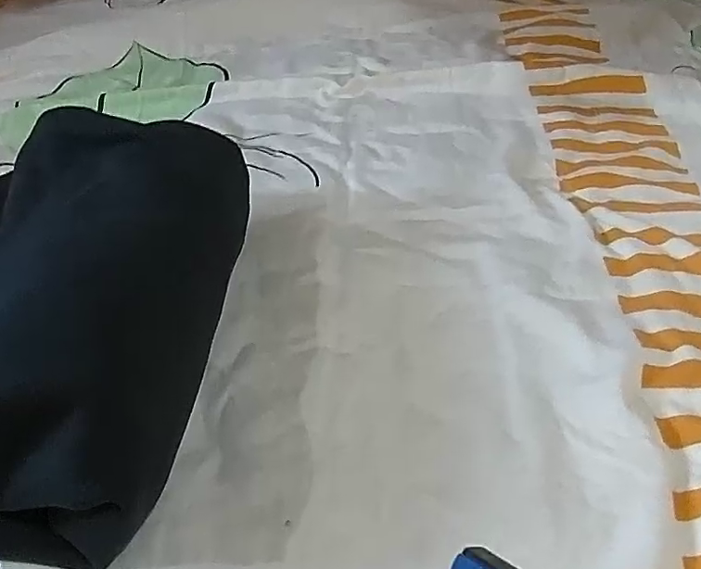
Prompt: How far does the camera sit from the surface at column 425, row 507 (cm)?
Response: Around 23.5 cm

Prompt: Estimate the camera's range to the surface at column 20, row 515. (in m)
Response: Around 0.210 m

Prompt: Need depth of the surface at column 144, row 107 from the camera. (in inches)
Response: Around 22.5 in

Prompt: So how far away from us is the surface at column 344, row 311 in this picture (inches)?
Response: Around 12.9 in

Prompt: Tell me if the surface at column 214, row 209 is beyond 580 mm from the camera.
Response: No

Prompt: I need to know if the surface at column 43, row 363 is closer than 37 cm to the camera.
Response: Yes

